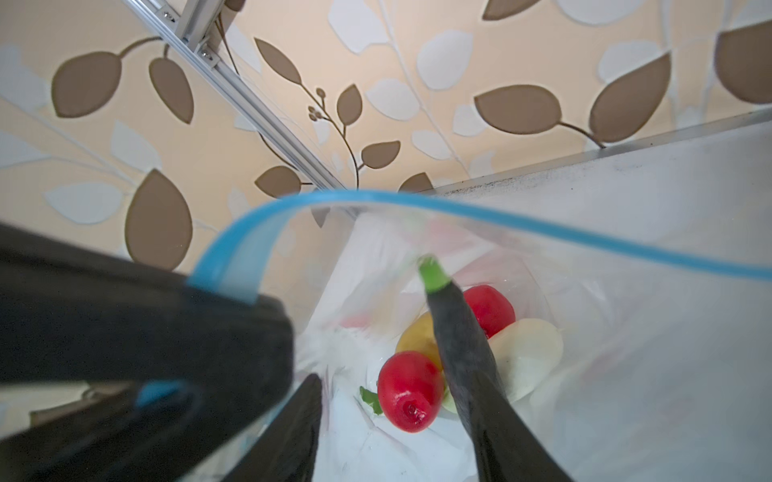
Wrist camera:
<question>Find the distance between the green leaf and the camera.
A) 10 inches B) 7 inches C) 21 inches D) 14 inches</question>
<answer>D</answer>
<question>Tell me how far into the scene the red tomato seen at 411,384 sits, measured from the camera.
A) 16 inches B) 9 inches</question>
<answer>B</answer>
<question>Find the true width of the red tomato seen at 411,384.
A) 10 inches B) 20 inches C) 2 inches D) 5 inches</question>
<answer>C</answer>
